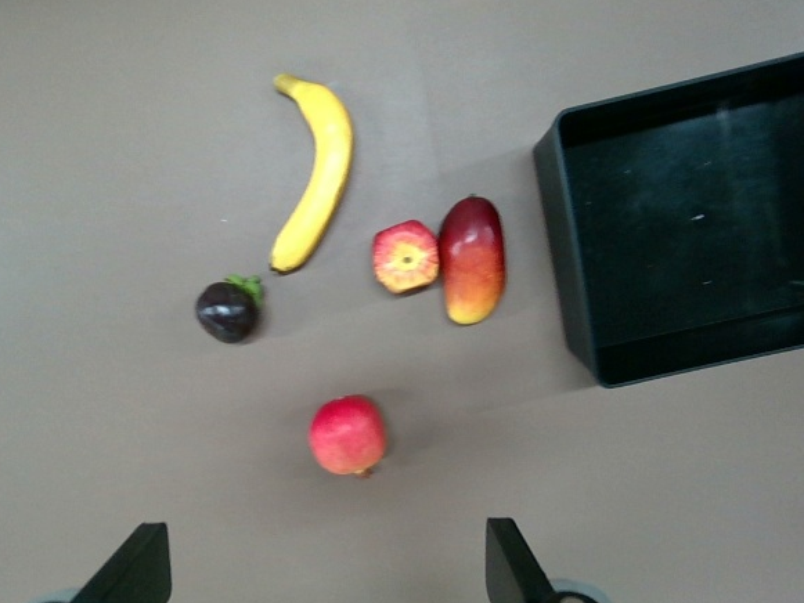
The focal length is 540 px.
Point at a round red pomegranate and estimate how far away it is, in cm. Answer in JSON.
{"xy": [348, 433], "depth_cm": 52.7}
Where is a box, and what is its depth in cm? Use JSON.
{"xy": [673, 184], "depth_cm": 53.3}
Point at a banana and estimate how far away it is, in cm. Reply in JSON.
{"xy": [325, 115], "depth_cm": 50.2}
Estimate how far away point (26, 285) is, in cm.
56.9
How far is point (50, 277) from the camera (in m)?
0.567
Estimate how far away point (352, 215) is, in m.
0.549
